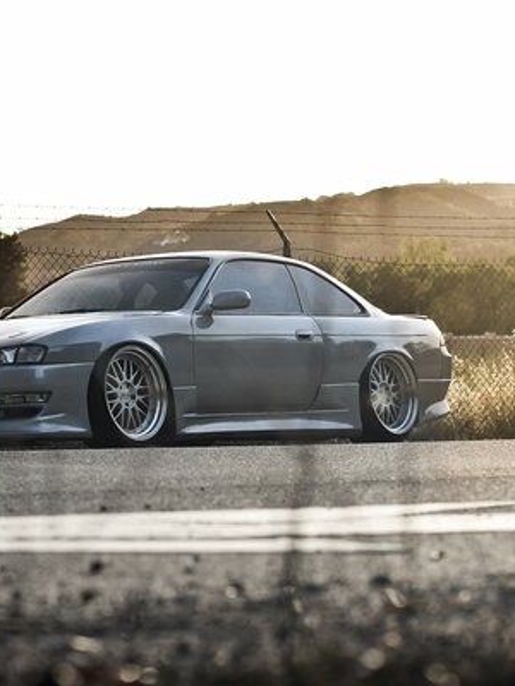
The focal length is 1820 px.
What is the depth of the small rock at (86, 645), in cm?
372.3
